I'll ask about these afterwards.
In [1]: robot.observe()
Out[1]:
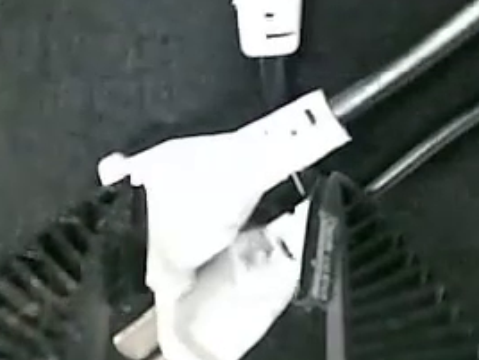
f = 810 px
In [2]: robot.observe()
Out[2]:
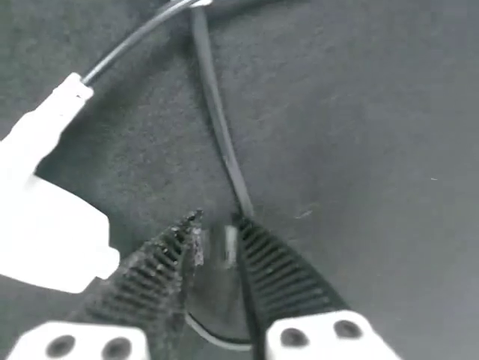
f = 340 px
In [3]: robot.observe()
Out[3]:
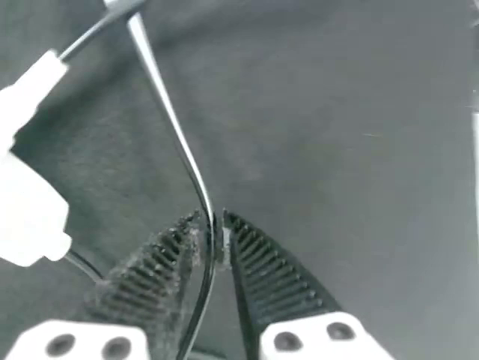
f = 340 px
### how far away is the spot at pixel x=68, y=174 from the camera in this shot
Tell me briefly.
That's 14.4cm.

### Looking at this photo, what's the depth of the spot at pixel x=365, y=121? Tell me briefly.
Its depth is about 20.2cm.

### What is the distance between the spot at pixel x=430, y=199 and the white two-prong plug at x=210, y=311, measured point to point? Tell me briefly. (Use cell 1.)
Close to 4.2cm.

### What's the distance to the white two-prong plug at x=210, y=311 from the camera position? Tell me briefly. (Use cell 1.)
I'd say 13.4cm.

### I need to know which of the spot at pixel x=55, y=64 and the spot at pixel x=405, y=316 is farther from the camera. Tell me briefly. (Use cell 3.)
The spot at pixel x=405, y=316, by depth.

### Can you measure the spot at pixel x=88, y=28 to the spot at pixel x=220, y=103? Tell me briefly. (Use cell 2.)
Around 5.2cm.

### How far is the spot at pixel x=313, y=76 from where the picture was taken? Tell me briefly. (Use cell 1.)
About 13.4cm from the camera.

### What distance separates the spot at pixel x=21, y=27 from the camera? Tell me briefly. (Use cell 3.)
The spot at pixel x=21, y=27 sits about 12.2cm away.

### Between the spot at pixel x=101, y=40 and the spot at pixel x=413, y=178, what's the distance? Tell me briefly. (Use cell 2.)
Best guess: 16.6cm.

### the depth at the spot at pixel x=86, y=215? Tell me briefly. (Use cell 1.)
11.7cm.

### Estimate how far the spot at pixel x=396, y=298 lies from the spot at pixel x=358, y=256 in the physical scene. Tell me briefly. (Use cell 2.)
Best guess: 5.3cm.

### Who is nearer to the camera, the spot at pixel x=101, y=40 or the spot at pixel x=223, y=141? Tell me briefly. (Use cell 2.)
The spot at pixel x=101, y=40 is nearer.

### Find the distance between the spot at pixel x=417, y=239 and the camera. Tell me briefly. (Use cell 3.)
The camera is 25.5cm from the spot at pixel x=417, y=239.

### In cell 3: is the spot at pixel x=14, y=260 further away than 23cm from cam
no

